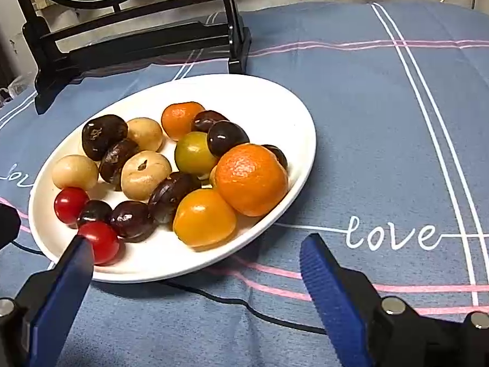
Prompt: Suppose a gust pushed the orange @ column 249, row 173 leftward in the camera's view. Would that bring it nearer to the red tomato @ column 105, row 242 side to side?
[A] no
[B] yes
Response: [B]

Prompt: After rotating the image 180 degrees, would the red tomato @ column 105, row 242 be shown lower than the orange @ column 249, row 173?
[A] no
[B] yes
Response: [A]

Prompt: To push the orange @ column 249, row 173 toward the dark fruit @ column 102, row 132, should I put my hand on the right or left side of the orange @ column 249, row 173, as seen from the camera?
[A] right
[B] left
Response: [A]

Prompt: The dark fruit @ column 102, row 132 would end up on which side, right or left, if the picture were turned through 360°?
[A] right
[B] left
Response: [B]

Prompt: To centre the red tomato @ column 105, row 242 in the photo, should the red tomato @ column 105, row 242 be slid right or left, as seen from the camera?
[A] right
[B] left
Response: [A]

